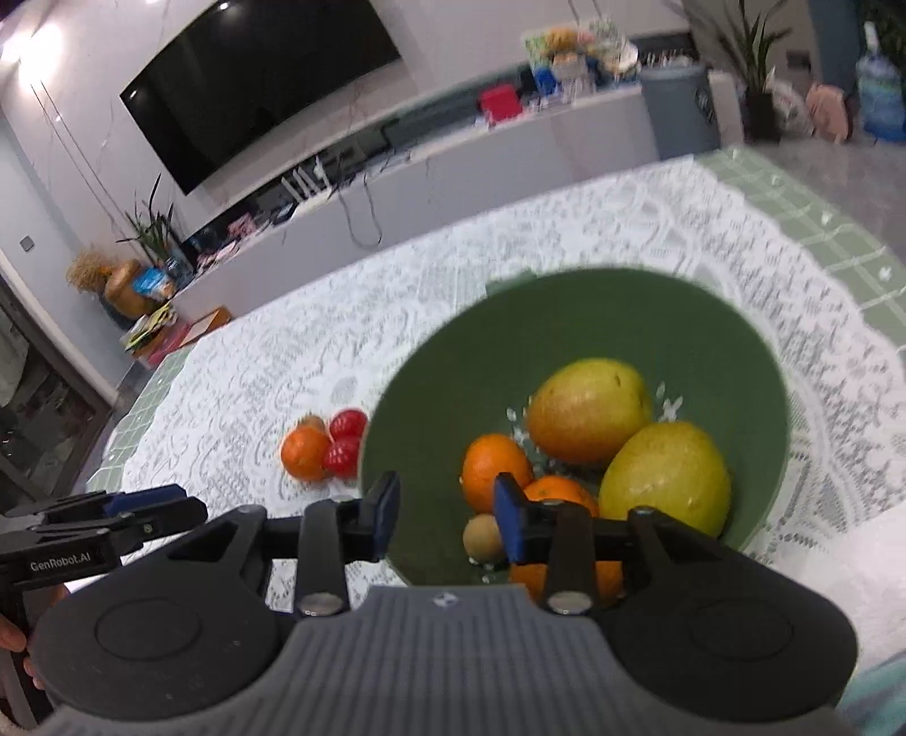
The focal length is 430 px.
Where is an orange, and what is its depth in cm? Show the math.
Location: (492, 456)
Endpoints: (463, 491), (520, 447)
Size in the image = √((520 − 463)² + (491 − 447)²) = 72 px
True size ≈ 3.8 cm
Depth = focal length × true size ÷ size in the image = 430 × 3.8 ÷ 72 = 22.7 cm
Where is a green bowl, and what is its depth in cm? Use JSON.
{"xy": [687, 341], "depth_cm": 20.0}
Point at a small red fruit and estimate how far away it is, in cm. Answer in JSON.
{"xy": [341, 458], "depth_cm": 29.8}
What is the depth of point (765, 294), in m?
0.253
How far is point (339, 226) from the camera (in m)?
1.606
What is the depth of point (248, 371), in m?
0.527
